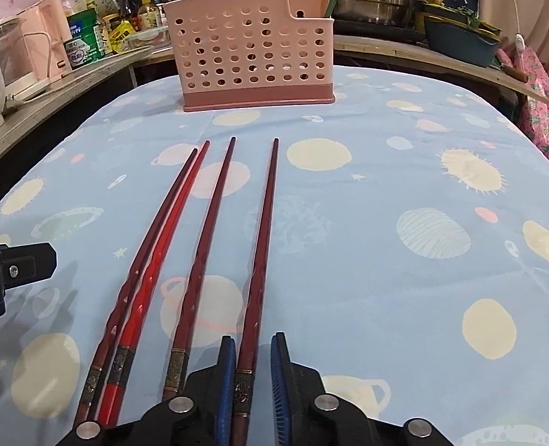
Next: point (205, 202) or point (83, 276), which is closer to the camera?
Point (83, 276).
Can you tell if point (197, 170) is closer to the camera than point (242, 202)?
No.
Work out how far point (68, 235) is from the camera's viewpoint.
191 millimeters.
